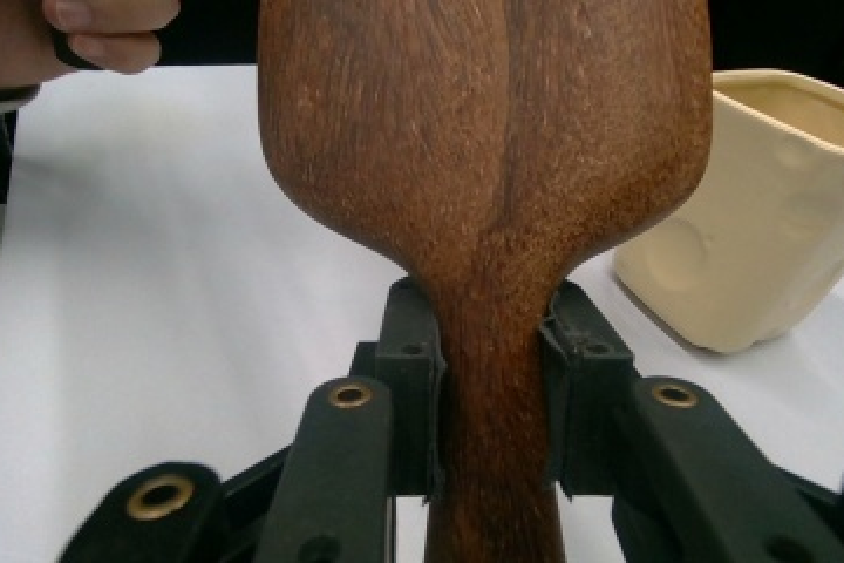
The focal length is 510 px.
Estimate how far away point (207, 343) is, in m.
0.21
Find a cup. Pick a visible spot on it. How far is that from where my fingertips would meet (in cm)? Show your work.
Where the fingertips would meet: at (477, 310), depth ≈ 11.2 cm
Cup: at (824, 158), depth ≈ 17.6 cm
Forward = object depth - fingertip depth = 17.6 - 11.2 = 6.4 cm
Right of the fingertips ≈ 12.6 cm
Down from the fingertips ≈ -4.9 cm
Straight-line distance = √(forward² + right² + down²) = √(6.4² + 12.6² + (-4.9)²) = 15.0 cm
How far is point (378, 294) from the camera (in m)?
0.25
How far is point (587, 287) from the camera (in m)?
0.28
